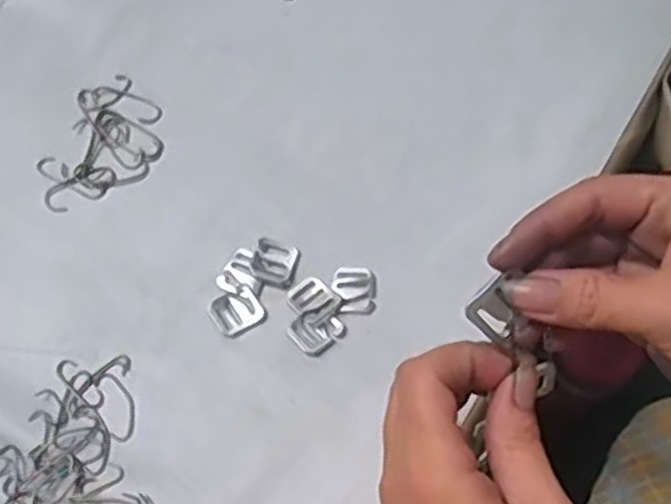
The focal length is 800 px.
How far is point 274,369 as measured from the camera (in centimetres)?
41.3

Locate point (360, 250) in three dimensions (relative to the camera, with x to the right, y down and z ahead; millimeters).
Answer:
(13, 0, 439)

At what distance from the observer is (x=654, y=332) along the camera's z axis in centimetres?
26.6

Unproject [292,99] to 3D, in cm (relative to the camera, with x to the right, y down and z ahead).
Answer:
(-2.5, -8.9, 48.2)

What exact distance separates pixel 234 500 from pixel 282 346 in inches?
3.26

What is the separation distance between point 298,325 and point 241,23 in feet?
0.646

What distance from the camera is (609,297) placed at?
0.899 ft

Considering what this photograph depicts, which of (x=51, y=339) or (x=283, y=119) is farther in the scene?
(x=283, y=119)

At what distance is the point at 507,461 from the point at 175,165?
27.0 cm

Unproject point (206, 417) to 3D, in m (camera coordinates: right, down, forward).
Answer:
(-0.066, 0.085, 0.405)

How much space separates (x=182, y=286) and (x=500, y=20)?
24.3cm

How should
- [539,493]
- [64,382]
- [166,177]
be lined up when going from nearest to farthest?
[539,493] → [64,382] → [166,177]

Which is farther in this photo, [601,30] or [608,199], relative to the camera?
[601,30]

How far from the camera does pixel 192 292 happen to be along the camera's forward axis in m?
0.430

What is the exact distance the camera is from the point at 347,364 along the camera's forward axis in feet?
1.361

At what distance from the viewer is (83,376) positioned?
1.360 feet

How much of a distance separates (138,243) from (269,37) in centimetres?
15.2

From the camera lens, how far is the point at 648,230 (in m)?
0.285

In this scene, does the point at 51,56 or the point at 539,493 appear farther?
the point at 51,56

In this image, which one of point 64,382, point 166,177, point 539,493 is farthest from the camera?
point 166,177

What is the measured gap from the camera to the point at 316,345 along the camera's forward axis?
41.8cm

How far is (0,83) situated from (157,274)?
157 millimetres

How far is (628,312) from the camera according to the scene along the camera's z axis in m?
0.269
